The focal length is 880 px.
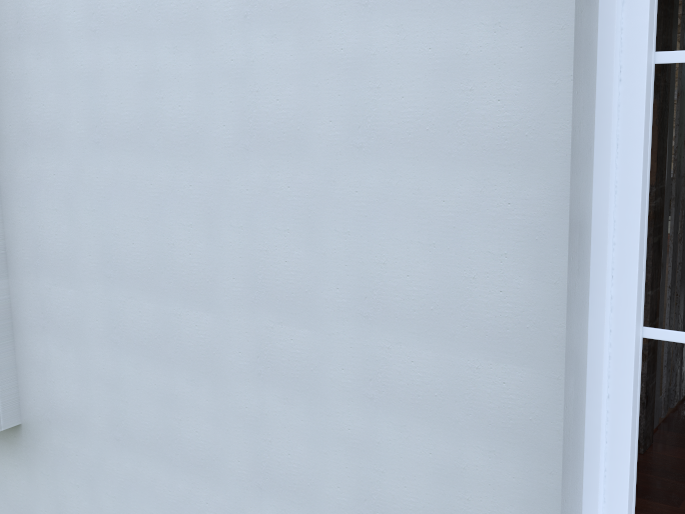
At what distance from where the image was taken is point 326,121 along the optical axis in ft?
7.60

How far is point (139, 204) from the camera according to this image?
9.11 feet

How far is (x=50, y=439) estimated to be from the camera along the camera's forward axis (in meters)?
3.26

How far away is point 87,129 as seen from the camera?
2858mm

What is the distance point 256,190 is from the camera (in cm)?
249

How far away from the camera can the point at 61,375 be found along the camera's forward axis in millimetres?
3155

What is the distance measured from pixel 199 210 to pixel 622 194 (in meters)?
1.30

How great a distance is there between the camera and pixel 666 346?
507 cm

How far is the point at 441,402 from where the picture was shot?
2253 millimetres

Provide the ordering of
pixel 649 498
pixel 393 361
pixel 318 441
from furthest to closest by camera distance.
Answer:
pixel 649 498 > pixel 318 441 > pixel 393 361

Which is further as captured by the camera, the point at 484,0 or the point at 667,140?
the point at 667,140

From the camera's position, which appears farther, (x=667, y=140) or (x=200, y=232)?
(x=667, y=140)

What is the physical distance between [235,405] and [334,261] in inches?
24.1

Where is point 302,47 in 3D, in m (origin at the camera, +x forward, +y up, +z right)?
(2.32, 0.55, -0.11)

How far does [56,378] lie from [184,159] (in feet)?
3.53

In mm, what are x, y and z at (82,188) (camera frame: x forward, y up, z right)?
(2922, 229, -869)

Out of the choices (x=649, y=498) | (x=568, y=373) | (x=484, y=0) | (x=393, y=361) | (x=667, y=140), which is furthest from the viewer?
(x=667, y=140)

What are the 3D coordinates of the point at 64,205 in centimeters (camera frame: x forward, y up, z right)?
(299, 18, -95)

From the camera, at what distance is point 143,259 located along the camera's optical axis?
2.81m

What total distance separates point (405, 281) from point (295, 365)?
46 cm

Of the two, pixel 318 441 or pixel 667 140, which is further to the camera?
pixel 667 140

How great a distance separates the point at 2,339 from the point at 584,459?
223 centimetres

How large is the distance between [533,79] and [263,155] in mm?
809
